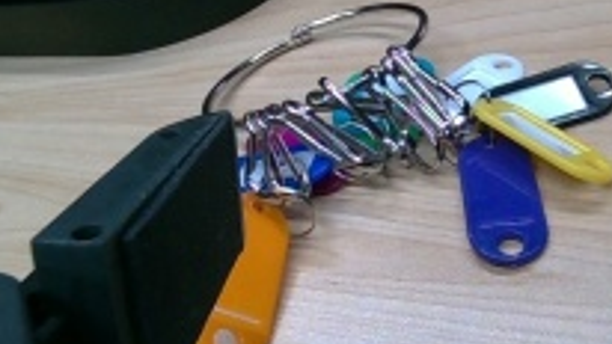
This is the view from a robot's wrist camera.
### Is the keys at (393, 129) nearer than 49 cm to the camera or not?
Yes.

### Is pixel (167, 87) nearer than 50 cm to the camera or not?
Yes.

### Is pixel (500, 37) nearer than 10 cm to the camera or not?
No.

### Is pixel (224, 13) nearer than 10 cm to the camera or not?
No.

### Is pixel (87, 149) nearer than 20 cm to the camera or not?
No.

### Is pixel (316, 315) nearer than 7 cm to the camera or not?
No.

